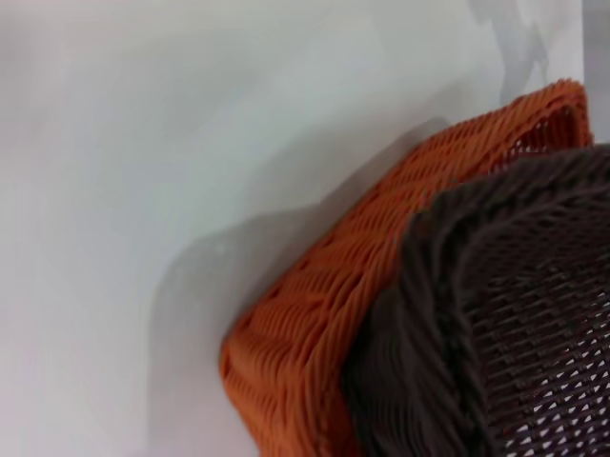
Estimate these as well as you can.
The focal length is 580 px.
So which is further, the point at (446, 176) or the point at (443, 49)?

the point at (443, 49)

Give a pixel on an orange basket, and its distance along the optical axis in m.

(315, 333), 0.234 m

Tell me how far into the scene the point at (465, 115) sits, measured from the camera. Report lengths in m.

about 0.436 m

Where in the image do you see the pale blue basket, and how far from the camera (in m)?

no pale blue basket in view

